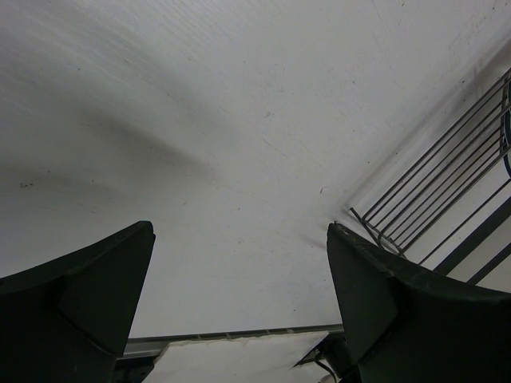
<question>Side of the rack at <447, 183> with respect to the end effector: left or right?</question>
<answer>Looks like right.</answer>
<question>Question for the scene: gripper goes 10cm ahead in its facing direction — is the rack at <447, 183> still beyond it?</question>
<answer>Yes</answer>
